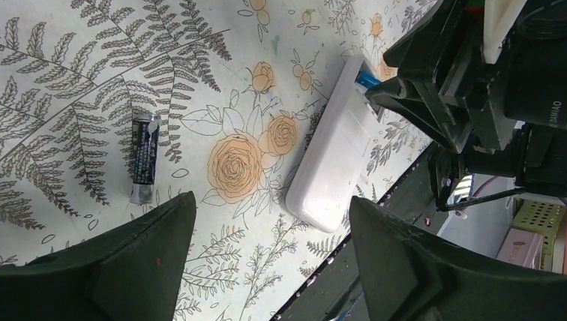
Question: How far apart are the spot at 161,89 and the spot at 446,18 in real space, point to point in mm?
Answer: 130

Question: Distance from camera: which is greater, the spot at 446,18 or the spot at 381,33?
Answer: spot at 381,33

Question: Depth to the spot at 161,89, please. Measure in mm.
Answer: 156

Question: I want to know how far the spot at 549,136 is from the camera. Measure in mm.
Answer: 354

Question: From the camera's point of view, how much farther is the spot at 352,271 than the spot at 127,313 in mm?
Answer: 212

Question: Estimate the camera's range to the spot at 211,1. Measure in mm.
Answer: 169

Question: Calculate the distance from the spot at 127,313 to the spot at 549,136. Measure in mm.
Answer: 433

